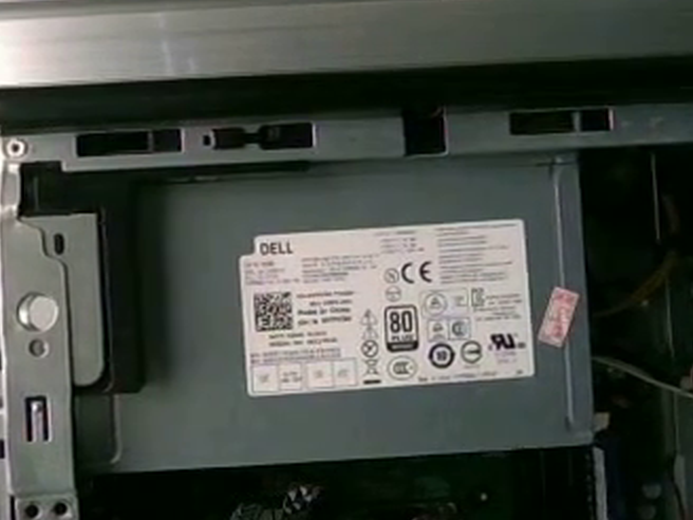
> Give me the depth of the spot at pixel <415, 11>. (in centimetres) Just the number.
39
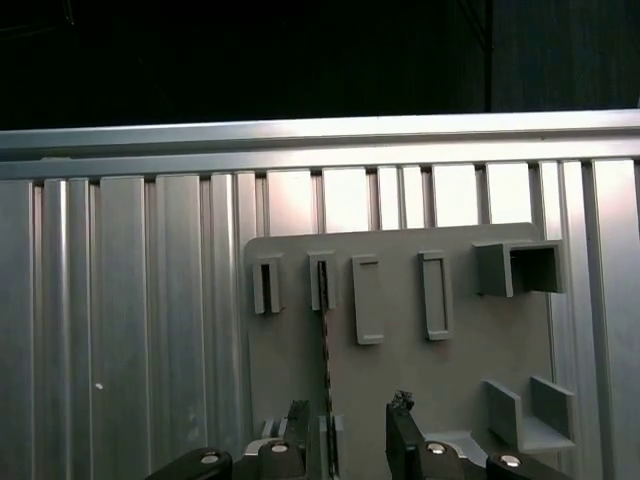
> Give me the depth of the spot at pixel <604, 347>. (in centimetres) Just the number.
28
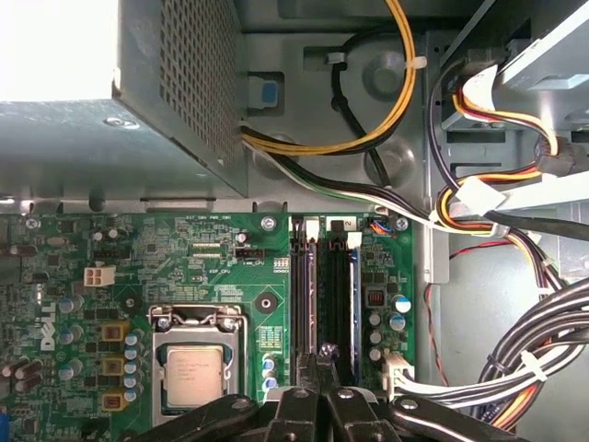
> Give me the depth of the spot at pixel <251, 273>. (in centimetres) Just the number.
20
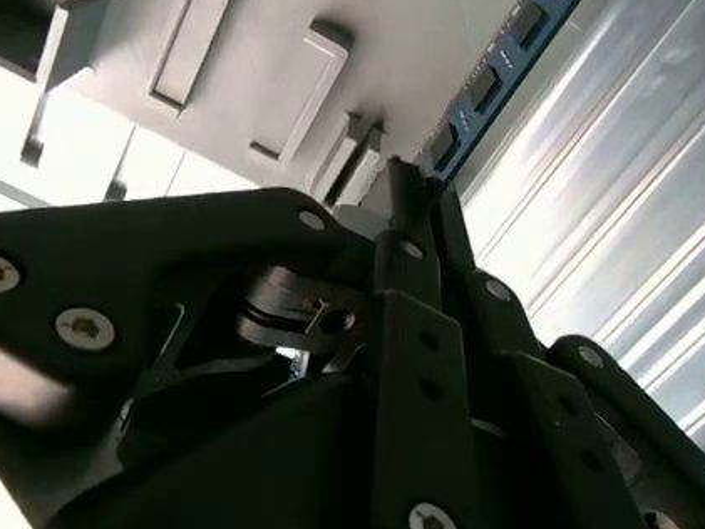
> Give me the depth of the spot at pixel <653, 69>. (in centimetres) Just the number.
26
